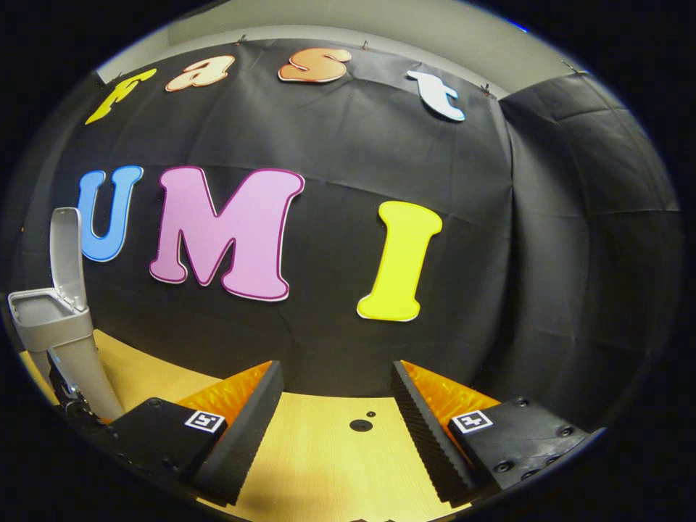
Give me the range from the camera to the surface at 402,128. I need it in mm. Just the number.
483
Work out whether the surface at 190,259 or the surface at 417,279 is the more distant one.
surface at 417,279
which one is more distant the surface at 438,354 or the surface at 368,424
surface at 438,354
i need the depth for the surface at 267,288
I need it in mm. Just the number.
473
